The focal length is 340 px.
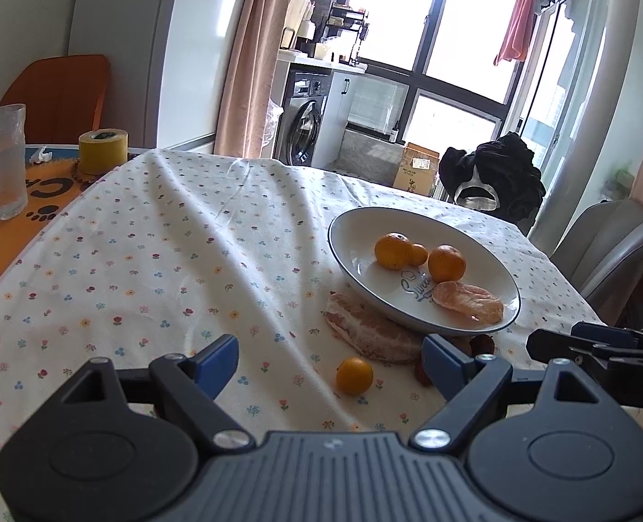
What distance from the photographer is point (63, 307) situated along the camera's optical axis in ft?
0.69

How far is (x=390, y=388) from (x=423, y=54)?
9.441ft

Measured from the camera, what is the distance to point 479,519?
37mm

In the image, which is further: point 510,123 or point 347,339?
point 510,123

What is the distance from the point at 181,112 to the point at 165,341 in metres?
0.96

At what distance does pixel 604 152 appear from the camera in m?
0.96

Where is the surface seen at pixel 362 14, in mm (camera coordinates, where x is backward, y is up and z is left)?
(-2260, 2024, -322)

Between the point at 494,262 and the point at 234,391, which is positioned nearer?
the point at 234,391

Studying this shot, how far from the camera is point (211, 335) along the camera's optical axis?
0.784 feet

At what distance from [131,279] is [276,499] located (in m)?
0.26

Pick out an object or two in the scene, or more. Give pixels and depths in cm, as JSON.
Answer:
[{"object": "desk", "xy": [161, 246], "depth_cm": 30.7}, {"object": "small orange fruit", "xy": [354, 375], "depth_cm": 21.5}]

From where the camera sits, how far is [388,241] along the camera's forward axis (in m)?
0.34

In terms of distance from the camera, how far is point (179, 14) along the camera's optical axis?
2.349ft

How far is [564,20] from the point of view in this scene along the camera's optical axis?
139.1cm

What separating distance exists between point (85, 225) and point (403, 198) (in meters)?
0.48

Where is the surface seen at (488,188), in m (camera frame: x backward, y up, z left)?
(-1.185, 0.278, -0.640)

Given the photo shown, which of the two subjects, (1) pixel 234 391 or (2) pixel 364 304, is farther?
(2) pixel 364 304

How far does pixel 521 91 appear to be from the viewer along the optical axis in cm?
207.8
